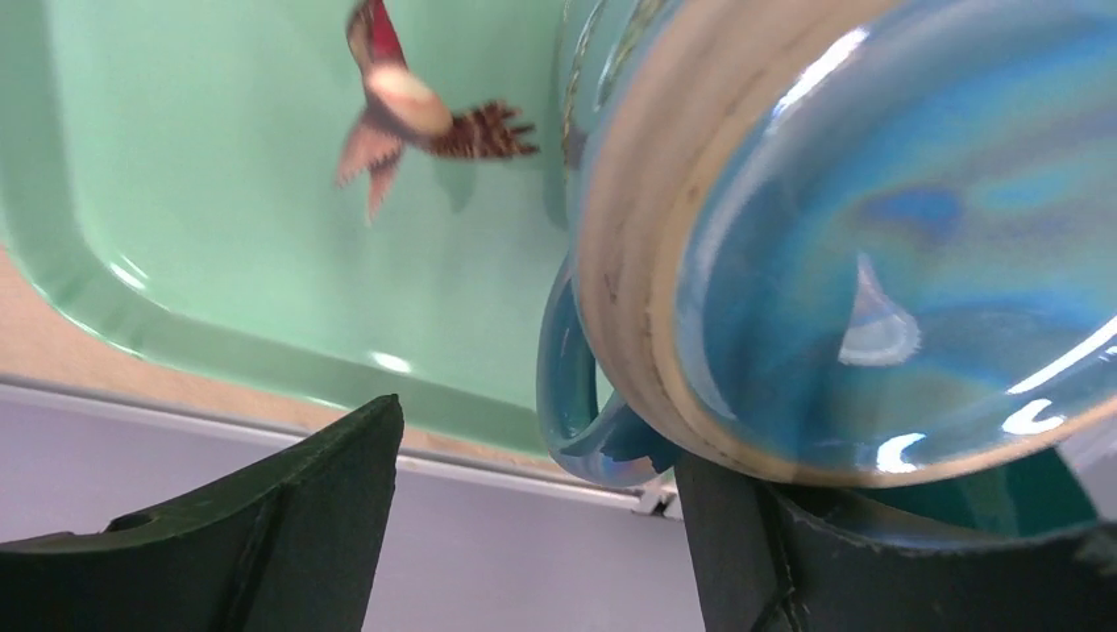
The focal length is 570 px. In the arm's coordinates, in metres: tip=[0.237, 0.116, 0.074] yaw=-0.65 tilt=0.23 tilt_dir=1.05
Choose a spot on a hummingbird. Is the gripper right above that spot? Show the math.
Hummingbird: pixel (410, 112)
Where the gripper would land: (548, 287)
Error right in the picture ≈ -0.040 m
Error up in the picture ≈ 0.060 m
Picture right, in the arm's axes = (cos(yaw), sin(yaw)) = (cos(-0.65), sin(-0.65)) = (0.796, -0.605)
Picture up, in the arm's axes = (-sin(yaw), cos(yaw)) = (0.605, 0.796)
Move = error right · picture right + error up · picture up = -0.040 · (0.796, -0.605) + 0.060 · (0.605, 0.796) = (0.004, 0.072) m
Goal = tip + move = (0.237, 0.116) + (0.004, 0.072) = (0.241, 0.188) m
Length of the move = √(0.004² + 0.072²) = 0.072 m
Lined up (within 0.02 m)? 0.072 ≥ 0.02, so no
